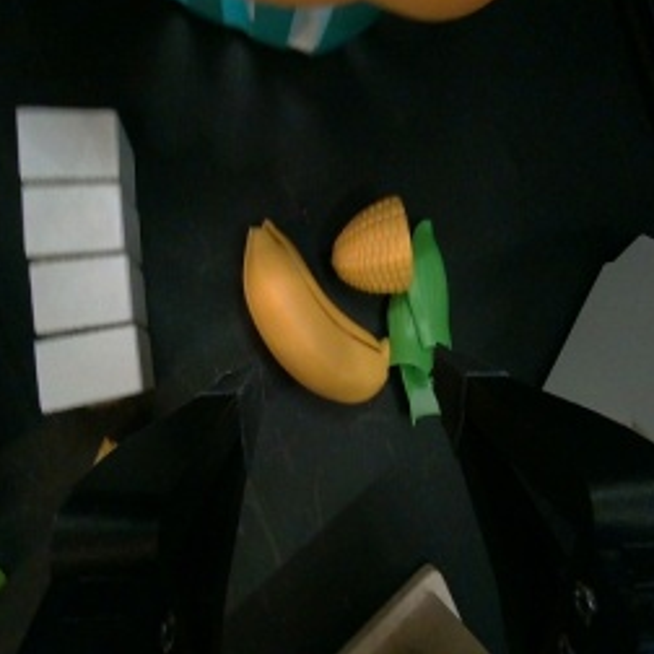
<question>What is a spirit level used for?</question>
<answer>It is used to check whether a surface is perfectly horizontal or vertical.</answer>
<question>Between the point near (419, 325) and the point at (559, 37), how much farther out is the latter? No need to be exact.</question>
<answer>6 centimeters</answer>
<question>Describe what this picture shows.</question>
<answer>A gripper is held over a dark surface with a toy banana and a yellow and green toy ear of corn between its fingers, a row of white blocks to the left, and part of a teal object at the top.</answer>
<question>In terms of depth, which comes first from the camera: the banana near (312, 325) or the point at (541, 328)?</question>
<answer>the banana near (312, 325)</answer>
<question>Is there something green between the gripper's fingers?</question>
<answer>Yes, there is.</answer>
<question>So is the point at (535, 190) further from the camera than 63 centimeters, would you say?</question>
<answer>no</answer>
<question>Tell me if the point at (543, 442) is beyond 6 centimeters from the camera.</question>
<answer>yes</answer>
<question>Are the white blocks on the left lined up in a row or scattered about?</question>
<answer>They are lined up in a neat row.</answer>
